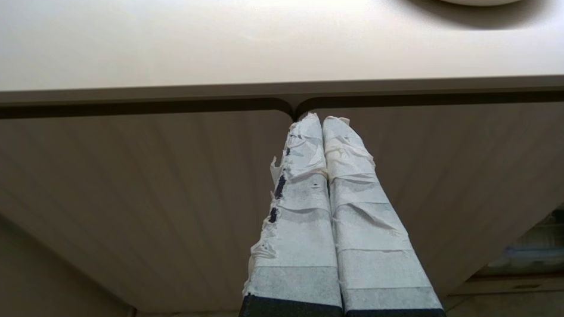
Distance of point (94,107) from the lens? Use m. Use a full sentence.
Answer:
Looking through the camera, point (94,107) is about 0.388 m away.
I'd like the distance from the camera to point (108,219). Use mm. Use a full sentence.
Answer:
The distance between the lens and point (108,219) is 588 mm.
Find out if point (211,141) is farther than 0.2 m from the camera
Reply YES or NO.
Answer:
YES.
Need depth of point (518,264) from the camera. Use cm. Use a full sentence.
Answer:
The distance from the camera to point (518,264) is 102.4 cm.
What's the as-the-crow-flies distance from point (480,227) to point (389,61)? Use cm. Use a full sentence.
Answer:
The distance separating point (480,227) and point (389,61) is roughly 42.4 cm.
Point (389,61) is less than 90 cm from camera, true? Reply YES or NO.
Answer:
YES.
